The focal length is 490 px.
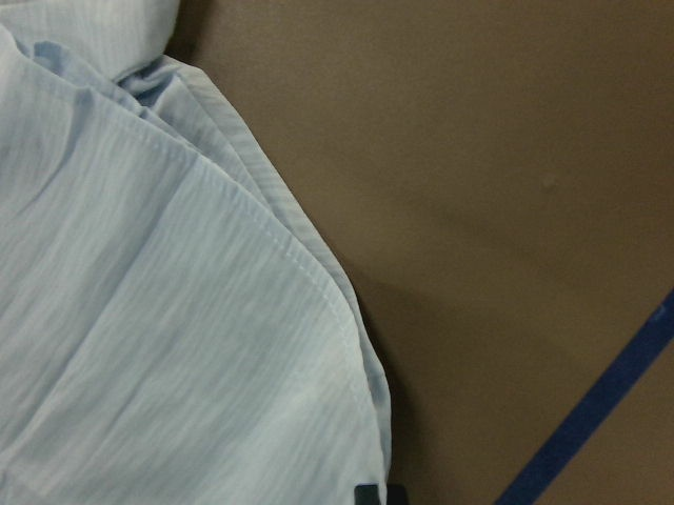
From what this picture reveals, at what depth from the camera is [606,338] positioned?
0.556 ft

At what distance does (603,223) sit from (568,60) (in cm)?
6.0

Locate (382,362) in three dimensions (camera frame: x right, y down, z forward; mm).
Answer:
(17, 42, 185)

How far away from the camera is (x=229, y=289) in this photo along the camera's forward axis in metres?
0.20

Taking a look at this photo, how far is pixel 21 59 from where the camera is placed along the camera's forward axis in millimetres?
217

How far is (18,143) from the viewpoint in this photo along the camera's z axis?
8.46 inches

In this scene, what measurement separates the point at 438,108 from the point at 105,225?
144 mm

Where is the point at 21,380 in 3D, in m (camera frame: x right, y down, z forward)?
(-0.136, 0.056, 0.209)

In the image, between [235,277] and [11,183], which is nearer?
[235,277]

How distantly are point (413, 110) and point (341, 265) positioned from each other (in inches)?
2.57

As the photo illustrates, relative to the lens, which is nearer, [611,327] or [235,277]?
[611,327]

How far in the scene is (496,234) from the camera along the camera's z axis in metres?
0.18

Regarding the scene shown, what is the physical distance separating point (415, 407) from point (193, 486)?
9.2 cm

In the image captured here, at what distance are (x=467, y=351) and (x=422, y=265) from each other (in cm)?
3.5

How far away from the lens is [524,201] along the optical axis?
177 mm

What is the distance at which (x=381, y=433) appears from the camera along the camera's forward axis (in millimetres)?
165

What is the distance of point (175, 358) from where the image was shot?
0.648ft

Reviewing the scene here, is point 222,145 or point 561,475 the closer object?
point 561,475

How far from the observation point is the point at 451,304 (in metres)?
0.18

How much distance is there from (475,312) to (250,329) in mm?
87

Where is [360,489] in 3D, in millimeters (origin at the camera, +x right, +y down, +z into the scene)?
(7, 73, 148)
